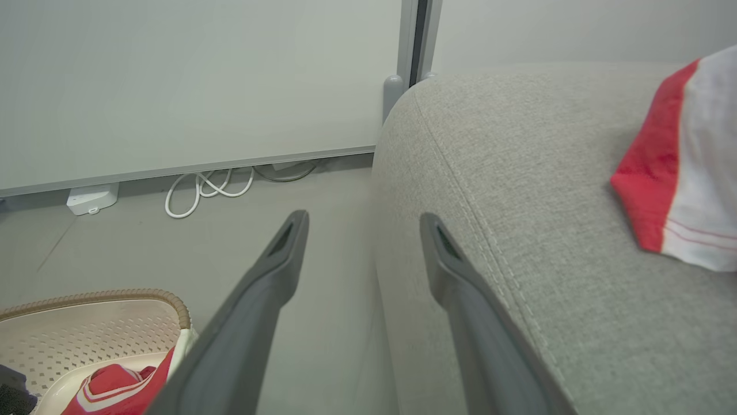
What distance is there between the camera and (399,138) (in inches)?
10.87

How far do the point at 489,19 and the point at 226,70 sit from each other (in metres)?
0.487

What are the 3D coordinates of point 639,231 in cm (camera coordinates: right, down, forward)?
(12.8, 1.3, 12.6)

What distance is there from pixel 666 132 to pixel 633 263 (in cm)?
7.0

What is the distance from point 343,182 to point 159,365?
1.583 ft

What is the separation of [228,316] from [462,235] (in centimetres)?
13.7

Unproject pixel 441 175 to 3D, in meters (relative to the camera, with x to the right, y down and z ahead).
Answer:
(0.055, -0.021, 0.205)

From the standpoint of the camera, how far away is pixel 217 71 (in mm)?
488

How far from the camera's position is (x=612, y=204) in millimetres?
143

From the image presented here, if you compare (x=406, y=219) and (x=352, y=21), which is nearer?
(x=406, y=219)

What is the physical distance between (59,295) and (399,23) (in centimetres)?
78.2

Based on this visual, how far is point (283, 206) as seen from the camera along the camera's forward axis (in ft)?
2.092

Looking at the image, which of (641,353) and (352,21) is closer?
(641,353)

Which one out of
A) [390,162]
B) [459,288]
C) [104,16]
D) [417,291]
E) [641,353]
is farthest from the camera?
[104,16]

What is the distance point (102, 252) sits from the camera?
0.544 metres

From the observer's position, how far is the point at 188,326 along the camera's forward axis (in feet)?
0.968

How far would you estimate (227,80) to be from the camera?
0.502 m

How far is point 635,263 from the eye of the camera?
12.0 cm

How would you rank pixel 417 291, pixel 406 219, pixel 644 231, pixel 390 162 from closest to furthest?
pixel 644 231, pixel 417 291, pixel 406 219, pixel 390 162

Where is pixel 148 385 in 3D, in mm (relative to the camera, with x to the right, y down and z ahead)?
(-271, 226, 335)

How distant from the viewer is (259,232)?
0.584 meters

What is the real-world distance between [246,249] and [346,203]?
232mm
